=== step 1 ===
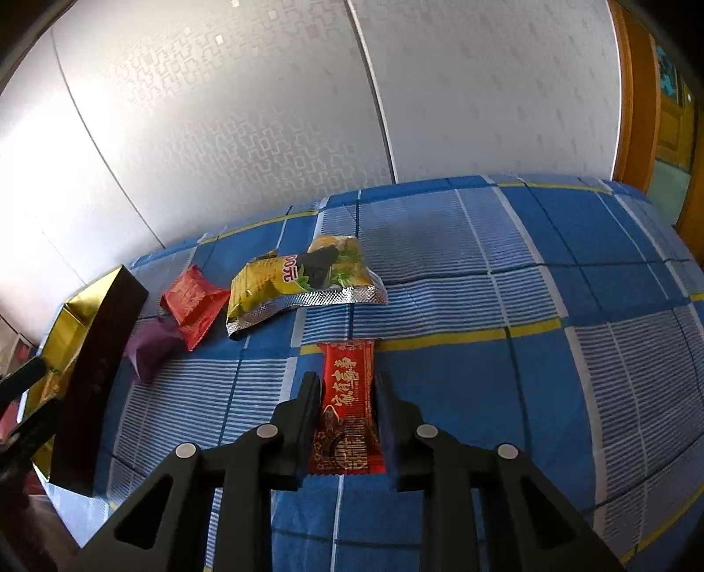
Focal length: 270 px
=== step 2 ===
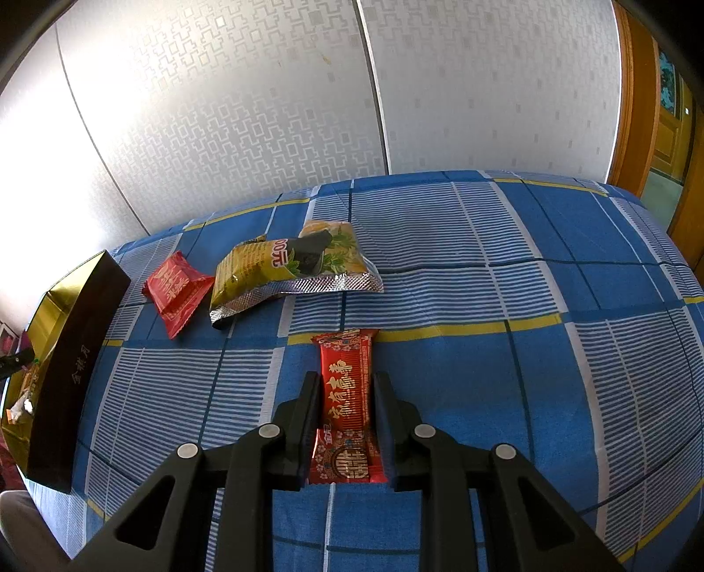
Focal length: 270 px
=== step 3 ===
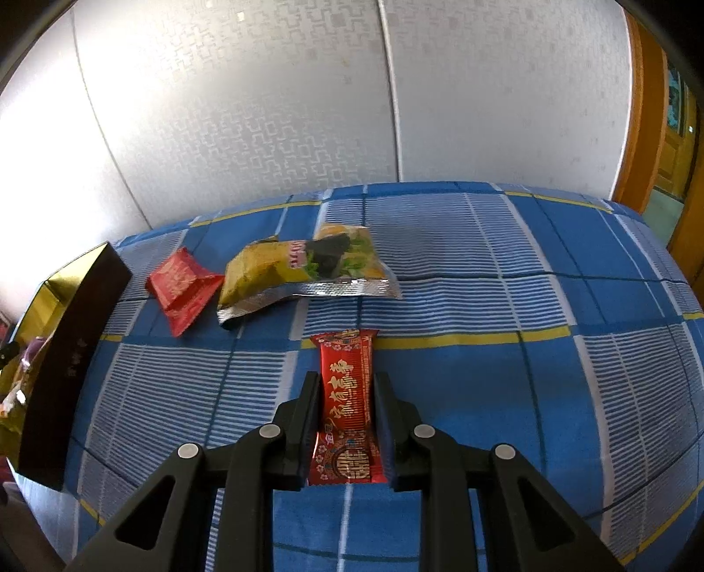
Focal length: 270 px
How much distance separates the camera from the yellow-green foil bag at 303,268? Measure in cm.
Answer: That's 15.4 cm.
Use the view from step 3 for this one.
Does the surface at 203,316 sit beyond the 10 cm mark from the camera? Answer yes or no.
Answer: Yes.
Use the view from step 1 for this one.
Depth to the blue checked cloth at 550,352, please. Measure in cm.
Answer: 12.0 cm from the camera.
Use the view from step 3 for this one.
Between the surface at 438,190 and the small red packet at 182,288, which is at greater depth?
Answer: The surface at 438,190 is farther.
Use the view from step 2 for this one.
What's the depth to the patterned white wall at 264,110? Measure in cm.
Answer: Roughly 23.4 cm from the viewpoint.
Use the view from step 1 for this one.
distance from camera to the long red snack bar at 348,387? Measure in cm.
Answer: 11.0 cm or so.
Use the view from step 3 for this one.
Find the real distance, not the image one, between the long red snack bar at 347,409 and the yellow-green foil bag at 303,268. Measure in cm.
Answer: It's about 8.4 cm.
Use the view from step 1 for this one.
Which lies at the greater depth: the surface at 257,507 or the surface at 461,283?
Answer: The more distant is the surface at 461,283.
